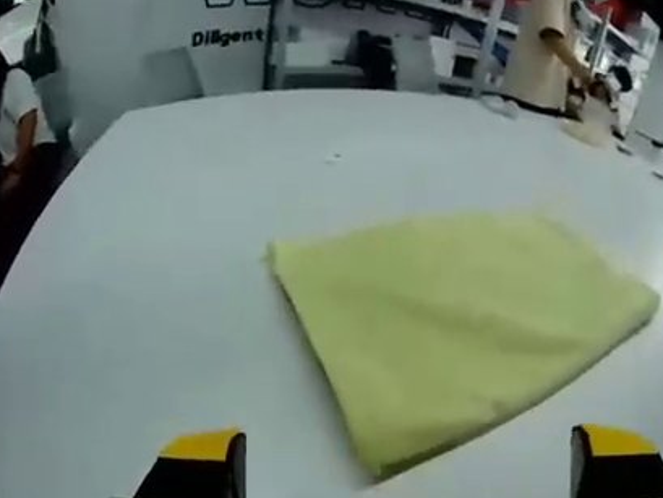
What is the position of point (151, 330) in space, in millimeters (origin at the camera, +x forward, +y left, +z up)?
(237, 143, -57)

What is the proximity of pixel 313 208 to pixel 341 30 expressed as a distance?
8.458 ft

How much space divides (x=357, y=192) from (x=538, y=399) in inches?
12.13

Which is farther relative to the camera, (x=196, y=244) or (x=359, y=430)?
(x=196, y=244)

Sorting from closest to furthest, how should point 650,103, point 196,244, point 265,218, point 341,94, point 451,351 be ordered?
point 451,351
point 196,244
point 265,218
point 341,94
point 650,103

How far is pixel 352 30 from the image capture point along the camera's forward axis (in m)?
2.369

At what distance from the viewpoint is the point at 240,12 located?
202.5 centimetres

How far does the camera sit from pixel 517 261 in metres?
0.309

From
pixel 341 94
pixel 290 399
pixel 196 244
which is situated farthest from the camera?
pixel 341 94

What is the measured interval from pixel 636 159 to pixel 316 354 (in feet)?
4.975

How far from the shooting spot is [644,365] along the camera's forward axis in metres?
0.199

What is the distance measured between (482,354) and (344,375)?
100mm

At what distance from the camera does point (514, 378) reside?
0.199m

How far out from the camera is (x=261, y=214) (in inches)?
14.54

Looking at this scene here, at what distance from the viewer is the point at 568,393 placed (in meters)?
0.189

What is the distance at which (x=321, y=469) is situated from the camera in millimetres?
161

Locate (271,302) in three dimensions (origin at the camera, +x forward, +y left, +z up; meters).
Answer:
(0.265, 0.048, -0.040)

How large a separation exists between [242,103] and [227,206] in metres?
0.563

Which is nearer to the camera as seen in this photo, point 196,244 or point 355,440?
point 355,440

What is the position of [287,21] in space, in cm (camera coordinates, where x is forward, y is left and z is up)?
(168.2, 32.9, 130.4)

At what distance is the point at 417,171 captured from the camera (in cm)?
49.2

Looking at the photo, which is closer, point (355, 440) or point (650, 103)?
point (355, 440)

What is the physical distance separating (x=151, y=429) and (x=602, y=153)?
1.326 metres
